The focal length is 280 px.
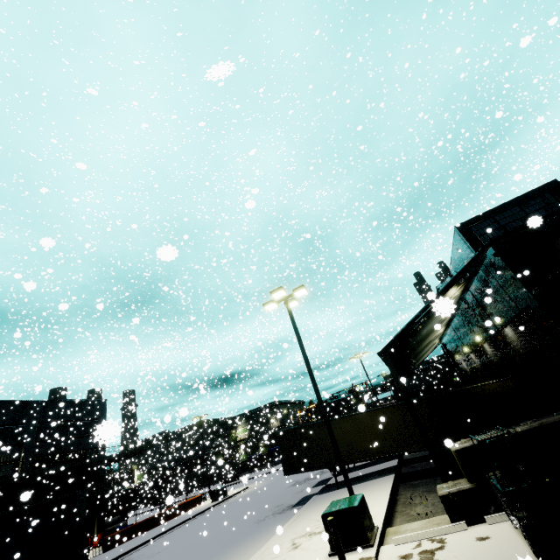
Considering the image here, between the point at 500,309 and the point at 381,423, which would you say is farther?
the point at 381,423

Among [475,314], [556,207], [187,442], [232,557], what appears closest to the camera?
[232,557]

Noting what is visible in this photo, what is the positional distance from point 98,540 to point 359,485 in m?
30.6

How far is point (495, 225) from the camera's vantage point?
14.7 m

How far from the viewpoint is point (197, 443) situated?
75375 mm

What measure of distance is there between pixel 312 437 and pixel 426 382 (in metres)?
64.4

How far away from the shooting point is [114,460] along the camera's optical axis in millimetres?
37031

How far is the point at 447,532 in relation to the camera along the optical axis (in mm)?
8156

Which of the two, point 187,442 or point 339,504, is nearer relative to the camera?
point 339,504

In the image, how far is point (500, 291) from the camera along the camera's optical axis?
42.2 feet

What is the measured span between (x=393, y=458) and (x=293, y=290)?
1731cm

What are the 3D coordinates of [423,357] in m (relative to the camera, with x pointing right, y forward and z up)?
(14.06, 27.52, -7.61)

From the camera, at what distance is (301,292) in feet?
48.0

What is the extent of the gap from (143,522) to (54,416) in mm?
15407

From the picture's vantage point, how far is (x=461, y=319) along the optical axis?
20.7 meters

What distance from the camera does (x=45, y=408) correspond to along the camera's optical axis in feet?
103

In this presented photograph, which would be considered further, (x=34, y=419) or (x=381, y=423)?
(x=34, y=419)

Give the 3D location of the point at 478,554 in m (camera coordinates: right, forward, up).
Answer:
(4.78, 6.75, -6.61)

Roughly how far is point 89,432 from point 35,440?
232 inches

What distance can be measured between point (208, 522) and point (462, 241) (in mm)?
27993

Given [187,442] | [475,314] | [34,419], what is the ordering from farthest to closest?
[187,442] → [34,419] → [475,314]

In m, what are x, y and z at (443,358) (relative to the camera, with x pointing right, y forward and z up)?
(41.53, 71.25, -19.93)

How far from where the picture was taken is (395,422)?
1762 cm
